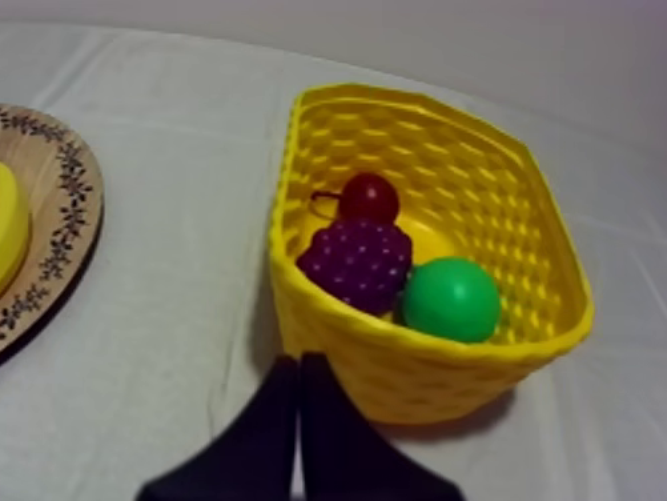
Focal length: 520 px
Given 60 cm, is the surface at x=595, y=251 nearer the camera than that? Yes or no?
yes
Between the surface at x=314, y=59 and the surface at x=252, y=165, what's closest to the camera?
surface at x=252, y=165
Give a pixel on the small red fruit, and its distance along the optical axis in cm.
x=368, y=196, 37.3 cm
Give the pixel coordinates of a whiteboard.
not visible
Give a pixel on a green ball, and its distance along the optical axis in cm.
x=451, y=299, 30.7 cm
